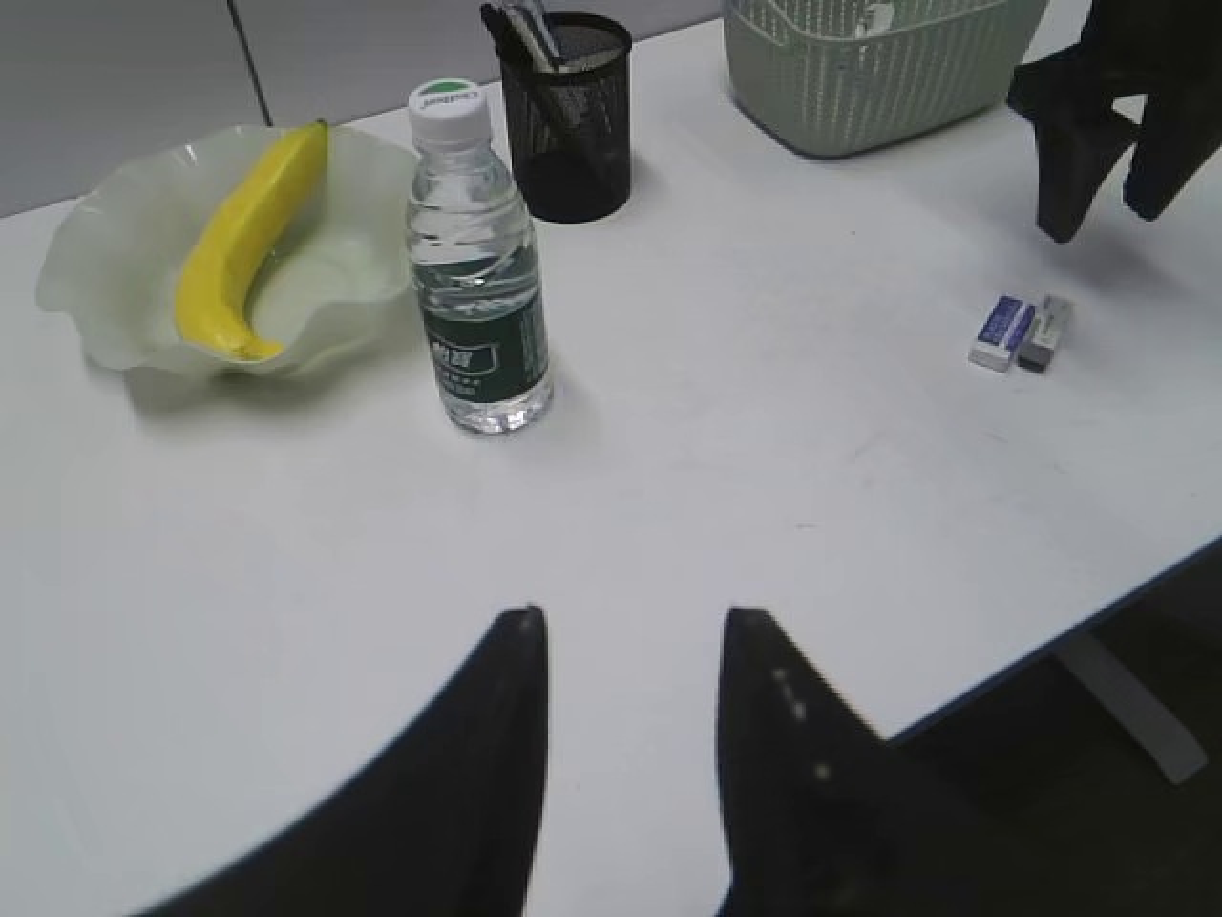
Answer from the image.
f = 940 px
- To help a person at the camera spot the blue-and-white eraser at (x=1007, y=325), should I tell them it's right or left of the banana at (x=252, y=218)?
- right
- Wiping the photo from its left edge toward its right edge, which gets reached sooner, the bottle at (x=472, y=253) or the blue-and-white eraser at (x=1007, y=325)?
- the bottle
